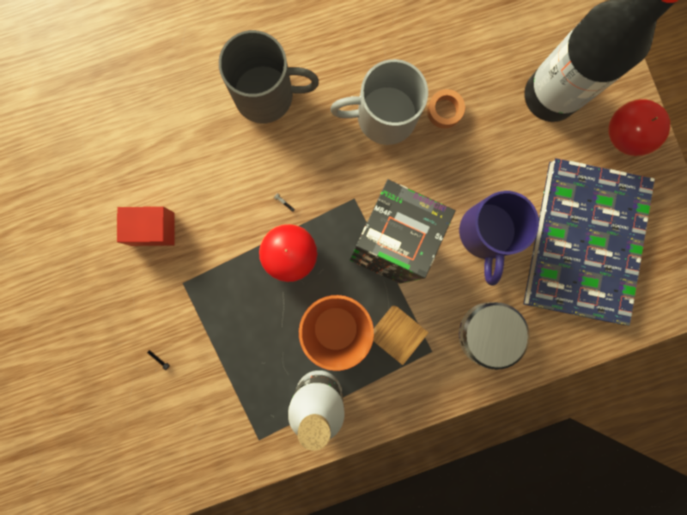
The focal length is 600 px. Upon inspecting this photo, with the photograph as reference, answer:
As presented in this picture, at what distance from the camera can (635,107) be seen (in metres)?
0.756

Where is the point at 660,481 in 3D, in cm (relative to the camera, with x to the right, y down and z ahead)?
(60.7, 43.0, 115.2)

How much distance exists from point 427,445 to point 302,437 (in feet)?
4.001

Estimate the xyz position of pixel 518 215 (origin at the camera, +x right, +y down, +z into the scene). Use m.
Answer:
(0.223, -0.054, 0.768)

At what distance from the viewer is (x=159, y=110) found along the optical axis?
80.3cm

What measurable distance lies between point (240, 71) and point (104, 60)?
187 millimetres

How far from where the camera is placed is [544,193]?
80.5 cm

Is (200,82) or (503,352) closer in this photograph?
(503,352)

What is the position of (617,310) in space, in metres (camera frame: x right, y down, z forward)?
(0.354, 0.068, 0.776)

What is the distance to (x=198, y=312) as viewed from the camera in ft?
2.576

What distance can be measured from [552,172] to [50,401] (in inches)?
28.15

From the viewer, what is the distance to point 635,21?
57.2cm

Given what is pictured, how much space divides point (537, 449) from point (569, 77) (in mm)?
1134

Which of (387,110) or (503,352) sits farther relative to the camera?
(387,110)

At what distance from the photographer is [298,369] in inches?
30.83

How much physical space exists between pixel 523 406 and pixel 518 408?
0.015m

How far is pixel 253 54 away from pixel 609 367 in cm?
140.4

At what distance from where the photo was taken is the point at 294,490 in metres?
1.668

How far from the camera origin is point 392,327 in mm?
738

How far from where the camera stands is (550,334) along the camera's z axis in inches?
31.26
